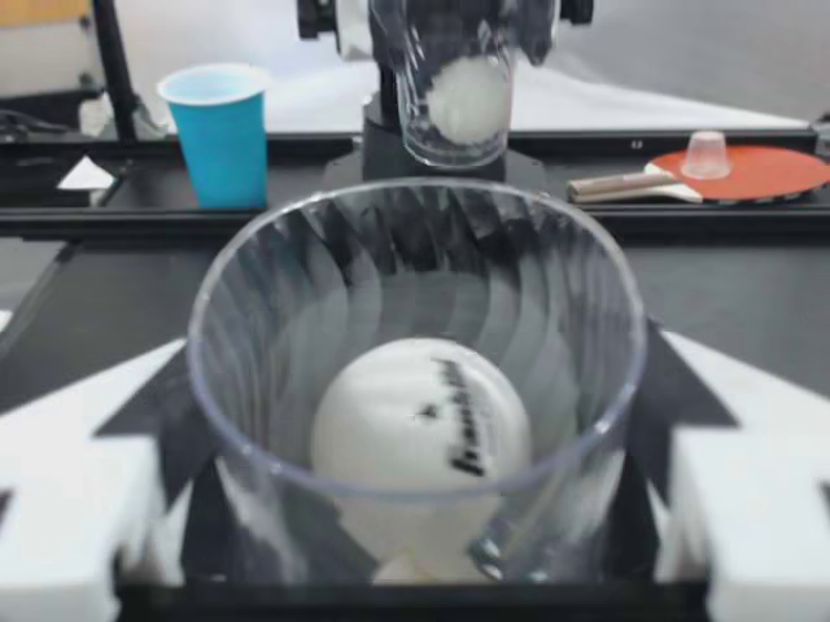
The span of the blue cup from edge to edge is 7.3 centimetres.
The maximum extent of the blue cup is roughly 12.8 centimetres.
